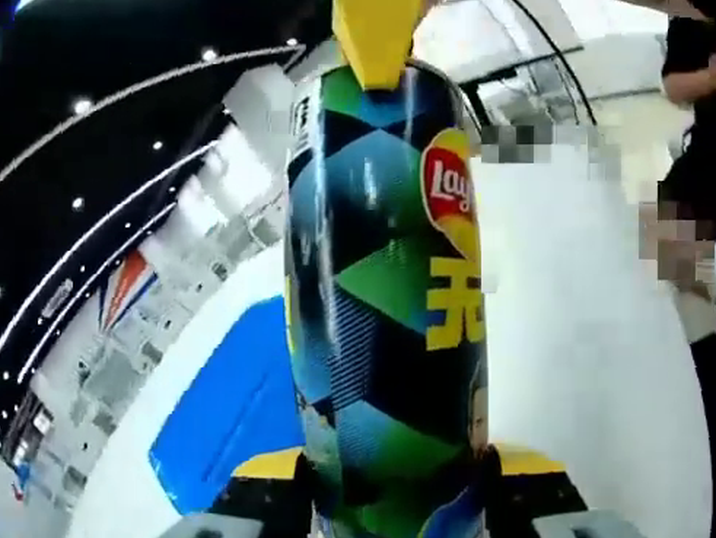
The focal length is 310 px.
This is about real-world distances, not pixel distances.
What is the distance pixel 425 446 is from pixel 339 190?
66 millimetres

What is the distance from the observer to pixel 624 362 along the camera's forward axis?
10.5cm

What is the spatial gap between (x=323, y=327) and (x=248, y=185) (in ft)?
19.443

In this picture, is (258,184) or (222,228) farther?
(258,184)

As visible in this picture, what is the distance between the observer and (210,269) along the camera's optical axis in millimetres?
2457

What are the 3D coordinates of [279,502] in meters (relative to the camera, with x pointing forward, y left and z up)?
(0.063, 0.023, -0.060)

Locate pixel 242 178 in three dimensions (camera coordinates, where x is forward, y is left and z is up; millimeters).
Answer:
(5370, 2189, 1720)

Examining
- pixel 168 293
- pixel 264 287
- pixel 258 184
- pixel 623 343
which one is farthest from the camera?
pixel 258 184

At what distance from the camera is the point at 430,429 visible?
66 millimetres

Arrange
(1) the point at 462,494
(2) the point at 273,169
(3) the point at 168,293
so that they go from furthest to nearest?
(2) the point at 273,169 → (3) the point at 168,293 → (1) the point at 462,494

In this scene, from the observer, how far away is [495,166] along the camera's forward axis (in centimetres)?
42.2

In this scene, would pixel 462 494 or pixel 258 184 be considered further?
pixel 258 184

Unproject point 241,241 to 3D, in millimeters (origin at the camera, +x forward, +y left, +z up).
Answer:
(2702, 1077, 270)

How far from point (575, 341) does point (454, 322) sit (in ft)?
0.384

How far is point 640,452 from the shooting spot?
0.069 metres

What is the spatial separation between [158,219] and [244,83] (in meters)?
3.625

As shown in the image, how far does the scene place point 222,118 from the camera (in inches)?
181.10

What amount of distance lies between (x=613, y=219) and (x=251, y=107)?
4709mm

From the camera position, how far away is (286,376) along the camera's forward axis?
0.218m

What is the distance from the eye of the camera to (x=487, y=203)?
1.090 feet

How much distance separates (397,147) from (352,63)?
0.103ft

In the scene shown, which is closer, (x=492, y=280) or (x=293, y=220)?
(x=293, y=220)

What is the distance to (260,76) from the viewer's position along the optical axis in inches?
143.79
